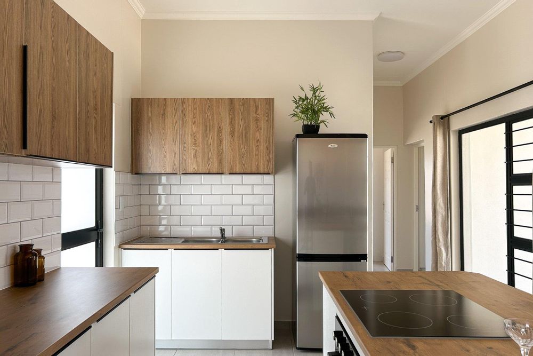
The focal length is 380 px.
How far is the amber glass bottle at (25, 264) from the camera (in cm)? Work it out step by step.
Edges: (26, 243), (25, 286)
Physical span ≈ 21.2 cm
Span in pixels = √((26 − 25)² + (286 − 243)²) = 43 px
Distance = focal length × physical span ÷ span in pixels = 380 × 21.2 ÷ 43 = 187.3 cm
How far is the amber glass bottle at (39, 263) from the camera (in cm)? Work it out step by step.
Edges: (38, 248), (42, 281)
Physical span ≈ 17.2 cm
Span in pixels = √((42 − 38)² + (281 − 248)²) = 33 px
Distance = focal length × physical span ÷ span in pixels = 380 × 17.2 ÷ 33 = 198.1 cm
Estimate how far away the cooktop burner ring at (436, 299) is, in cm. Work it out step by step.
Edges: (409, 298), (455, 298)
Physical span ≈ 20.5 cm
Span in pixels = 455 − 409 = 46 px
Distance = focal length × physical span ÷ span in pixels = 380 × 20.5 ÷ 46 = 169.3 cm
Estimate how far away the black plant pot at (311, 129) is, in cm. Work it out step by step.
Edges: (301, 129), (319, 129)
Physical span ≈ 16.1 cm
Span in pixels = 319 − 301 = 18 px
Distance = focal length × physical span ÷ span in pixels = 380 × 16.1 ÷ 18 = 339.9 cm
